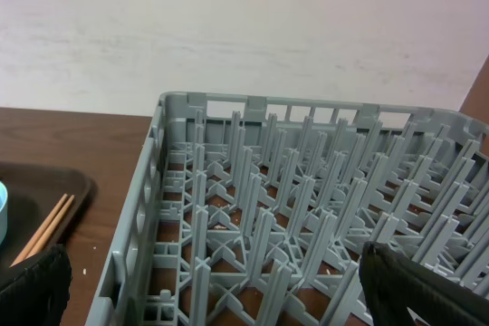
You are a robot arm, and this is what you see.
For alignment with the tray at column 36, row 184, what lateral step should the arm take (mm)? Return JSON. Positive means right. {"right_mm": -229}
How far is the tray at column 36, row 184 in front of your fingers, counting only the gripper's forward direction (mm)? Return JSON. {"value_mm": 265}
